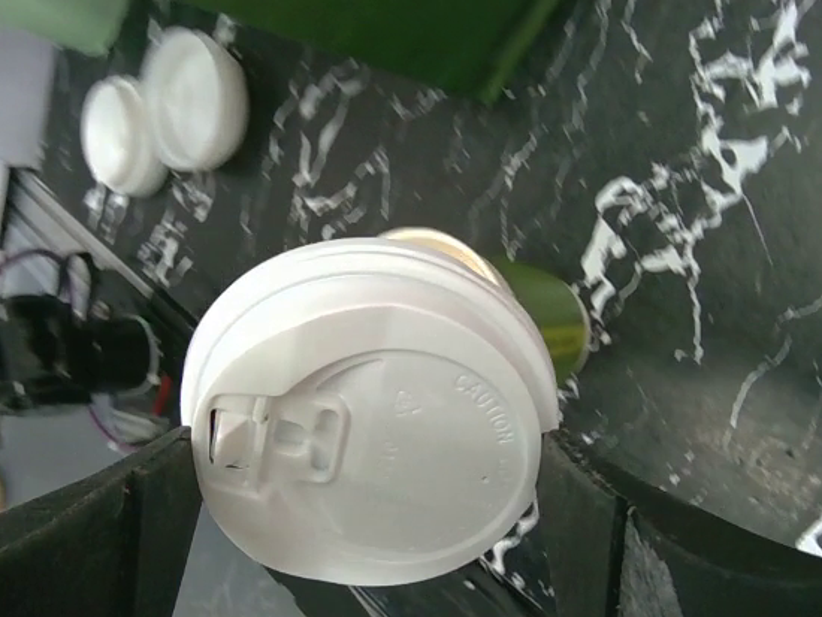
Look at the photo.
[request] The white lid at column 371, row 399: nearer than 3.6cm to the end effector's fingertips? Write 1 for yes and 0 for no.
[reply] 1
